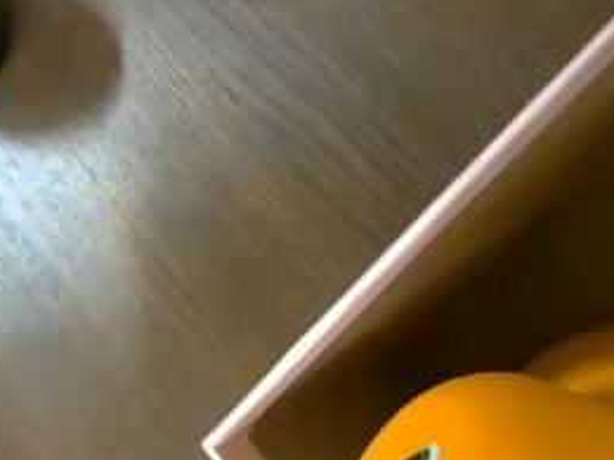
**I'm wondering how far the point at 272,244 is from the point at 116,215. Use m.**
0.066 m

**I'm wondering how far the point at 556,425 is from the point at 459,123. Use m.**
0.139 m

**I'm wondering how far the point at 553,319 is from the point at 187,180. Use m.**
0.137 m

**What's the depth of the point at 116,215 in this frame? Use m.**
0.298 m

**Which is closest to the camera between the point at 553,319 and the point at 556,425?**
The point at 556,425

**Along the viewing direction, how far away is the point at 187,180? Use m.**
0.282 m

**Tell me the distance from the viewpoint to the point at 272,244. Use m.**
0.267 m

